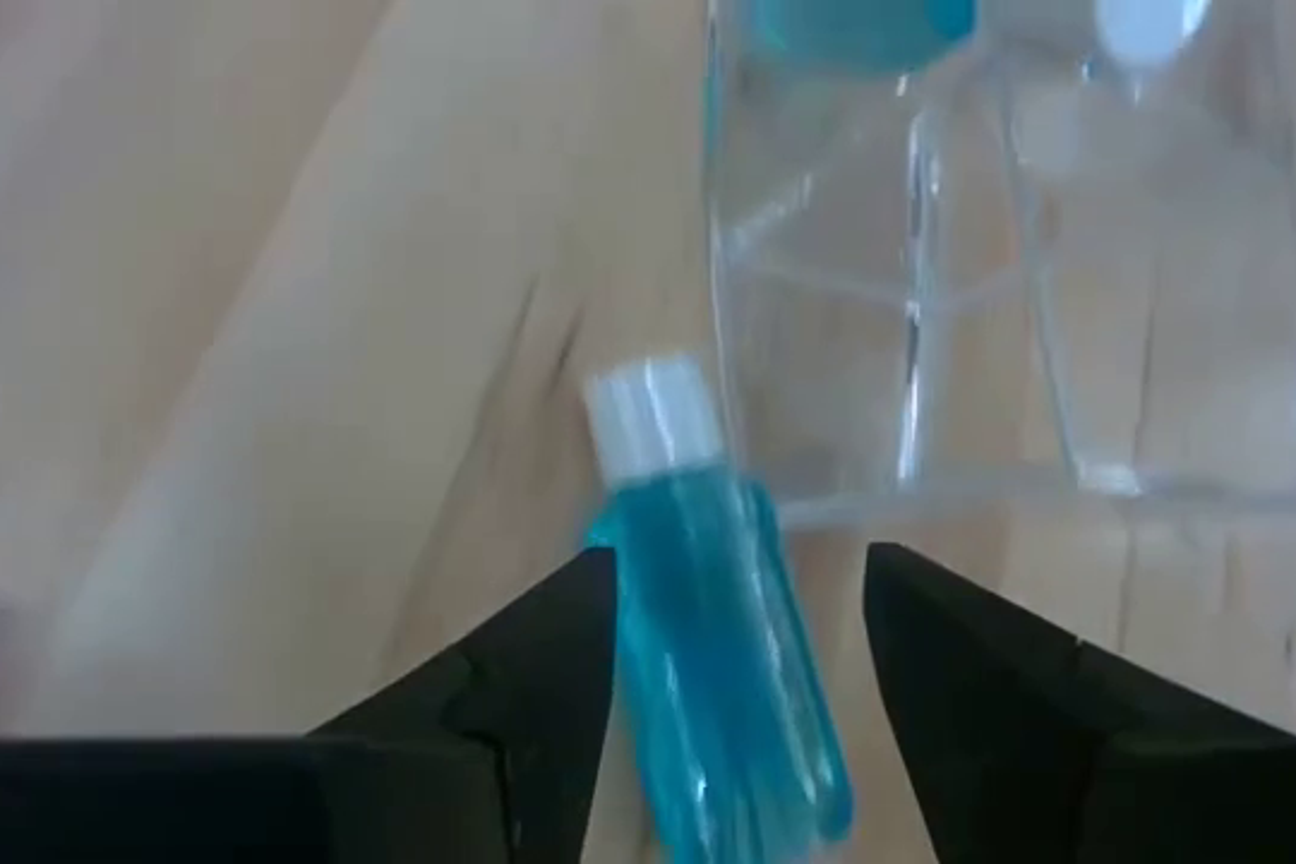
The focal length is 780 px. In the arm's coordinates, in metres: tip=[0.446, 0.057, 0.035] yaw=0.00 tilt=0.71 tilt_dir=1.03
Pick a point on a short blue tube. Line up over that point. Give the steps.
Short blue tube: pixel (711, 661)
Where the gripper would land: (665, 587)
Gap right in the image ~ 0.008 m
Gap up in the image ~ -0.013 m
Image right, in the arm's axes = (cos(yaw), sin(yaw)) = (cos(0.00), sin(0.00)) = (1.000, 0.000)
Image up, in the arm's axes = (-sin(yaw), cos(yaw)) = (0.000, 1.000)
Move = gap right * image right + gap up * image up = 0.008 * (1.000, 0.000) + (-0.013) * (0.000, 1.000) = (0.008, -0.013) m
Goal = tip + move = (0.446, 0.057) + (0.008, -0.013) = (0.454, 0.044) m
Length of the move = sqrt(0.008**2 + (-0.013)**2) = 0.015 m
Lined up to begin with (within 0.02 m)? 0.015 < 0.02, so yes
